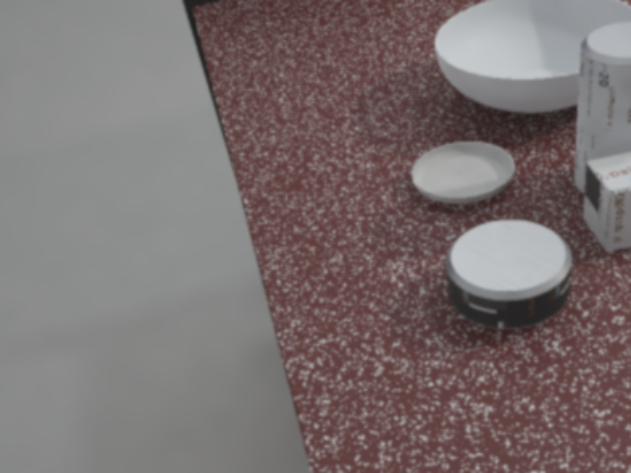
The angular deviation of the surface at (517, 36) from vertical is 46°.
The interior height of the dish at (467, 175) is 10 mm.
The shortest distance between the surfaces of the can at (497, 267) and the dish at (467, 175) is 63 mm.
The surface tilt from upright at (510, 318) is 0°.
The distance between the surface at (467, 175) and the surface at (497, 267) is 168 mm.
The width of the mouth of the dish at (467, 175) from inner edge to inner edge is 83 mm.
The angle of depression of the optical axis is 36°.
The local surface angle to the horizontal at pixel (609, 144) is 90°.
